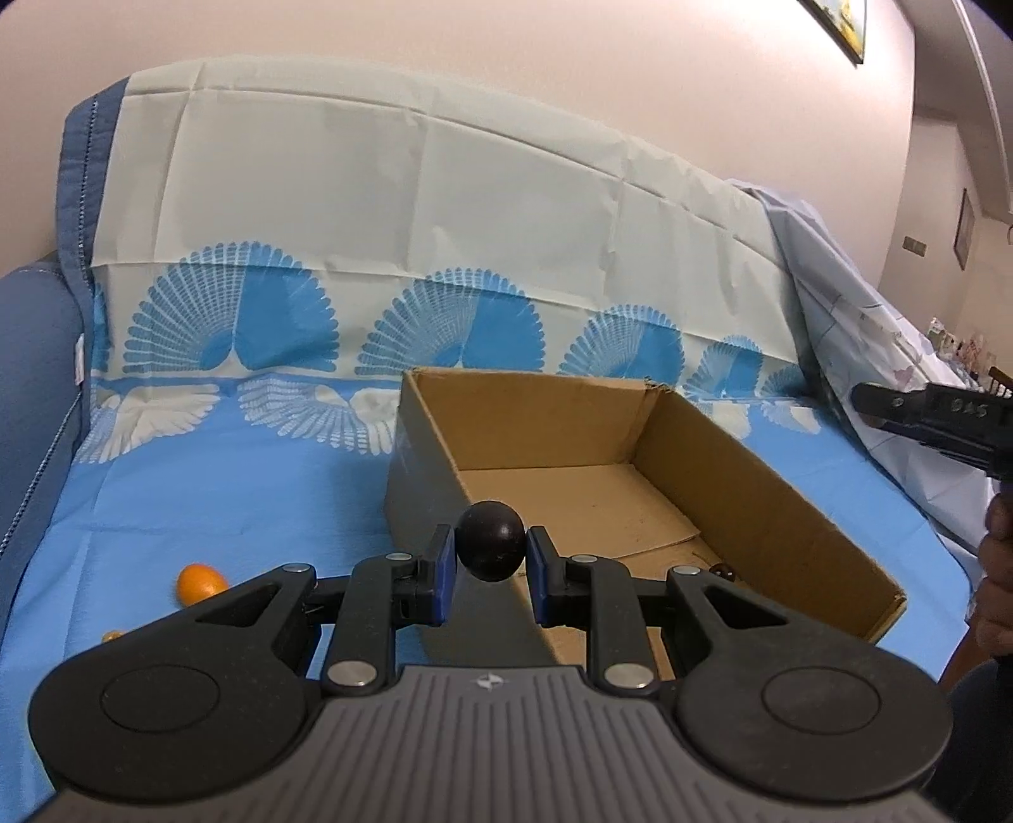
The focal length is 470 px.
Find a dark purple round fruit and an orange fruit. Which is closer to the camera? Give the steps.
Dark purple round fruit: pixel (491, 539), depth ~ 13.8 cm
Orange fruit: pixel (200, 583), depth ~ 25.7 cm
Comparison: 13.8 < 25.7
Closer to the camera: dark purple round fruit
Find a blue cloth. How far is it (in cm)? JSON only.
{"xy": [222, 494], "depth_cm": 36.6}
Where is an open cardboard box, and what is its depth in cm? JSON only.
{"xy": [748, 501], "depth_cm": 38.3}
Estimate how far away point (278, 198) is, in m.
0.460
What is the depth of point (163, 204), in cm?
39.3
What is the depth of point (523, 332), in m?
0.661
